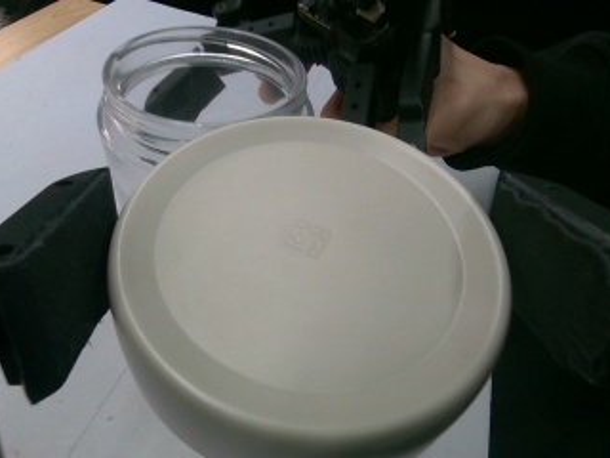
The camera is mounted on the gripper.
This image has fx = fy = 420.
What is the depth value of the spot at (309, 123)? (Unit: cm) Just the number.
10.0
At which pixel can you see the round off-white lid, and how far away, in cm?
(305, 287), 7.7 cm
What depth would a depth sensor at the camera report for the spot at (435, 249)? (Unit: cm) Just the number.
8.4
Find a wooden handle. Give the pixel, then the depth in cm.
no wooden handle in view
